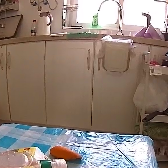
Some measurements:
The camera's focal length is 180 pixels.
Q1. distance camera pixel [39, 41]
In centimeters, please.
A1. 128.8 cm.

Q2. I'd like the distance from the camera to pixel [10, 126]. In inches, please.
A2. Pixel [10, 126] sits about 22.0 in away.

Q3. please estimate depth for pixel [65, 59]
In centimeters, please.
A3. The camera is 126.7 cm from pixel [65, 59].

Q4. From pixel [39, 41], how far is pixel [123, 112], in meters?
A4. About 0.819 m, straight-line.

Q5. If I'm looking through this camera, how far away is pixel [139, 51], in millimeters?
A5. Somewhere near 1125 mm.

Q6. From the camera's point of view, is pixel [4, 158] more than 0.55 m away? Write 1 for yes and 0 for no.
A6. 0

